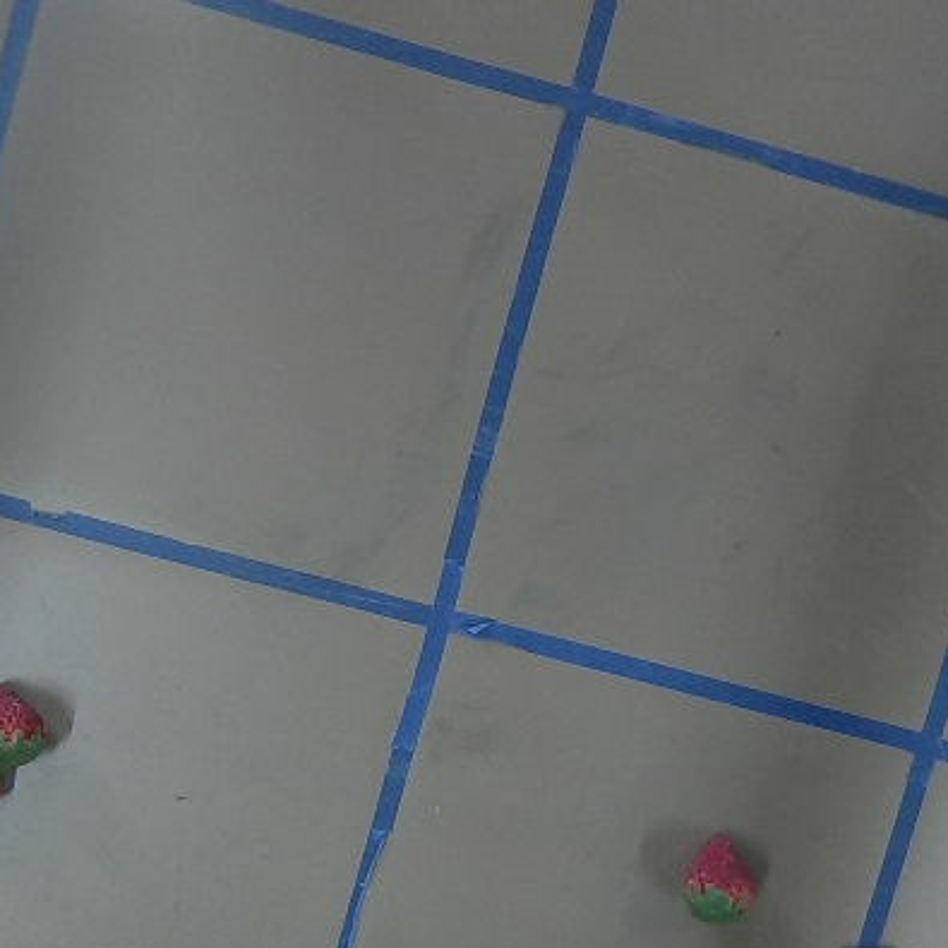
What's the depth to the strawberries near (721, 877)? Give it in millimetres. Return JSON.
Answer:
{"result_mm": 496}
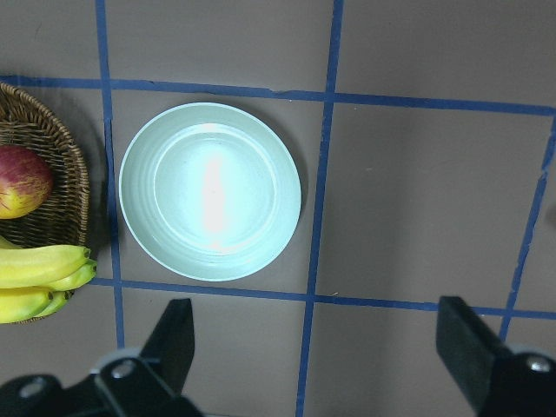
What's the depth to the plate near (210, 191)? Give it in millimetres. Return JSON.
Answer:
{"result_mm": 452}
